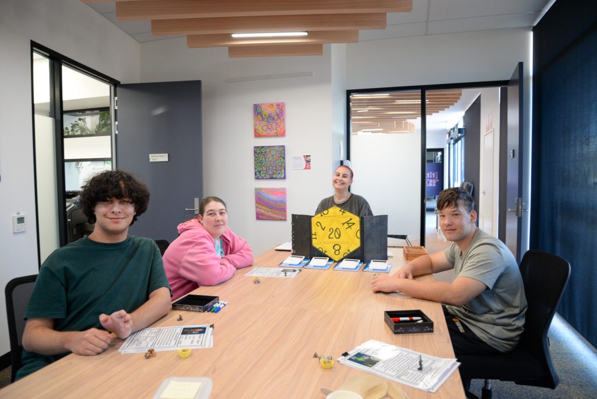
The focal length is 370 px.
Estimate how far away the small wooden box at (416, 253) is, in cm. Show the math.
Edges: (404, 257), (425, 249)
Physical size across the line of sight: about 16.5 cm
Size in the image = sqrt((425 - 404)^2 + (257 - 249)^2) = 22 px
Distance from the camera = focal length * physical size / size in the image = 370 * 16.5 / 22 = 277.5 cm
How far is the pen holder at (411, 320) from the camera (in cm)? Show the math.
Edges: (385, 322), (432, 321)
Physical size across the line of sight: about 18.4 cm
Size in the image = sqrt((432 - 385)^2 + (322 - 321)^2) = 47 px
Distance from the camera = focal length * physical size / size in the image = 370 * 18.4 / 47 = 144.9 cm
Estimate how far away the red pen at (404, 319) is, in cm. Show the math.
Edges: (391, 320), (421, 318)
Physical size across the line of sight: about 12.2 cm
Size in the image = sqrt((421 - 391)^2 + (320 - 318)^2) = 30 px
Distance from the camera = focal length * physical size / size in the image = 370 * 12.2 / 30 = 150.5 cm
